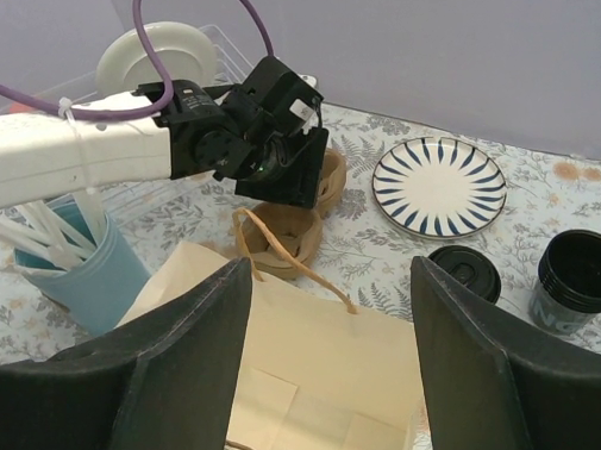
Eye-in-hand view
Q1. Would the lid at 469,266 be on the left or right hand side of a person facing the camera head-on?
A1. left

Q2. Would a small rightward step of the gripper, as seen by the wrist camera, shrink its side-to-side gap to the lid at 469,266?
A2. yes

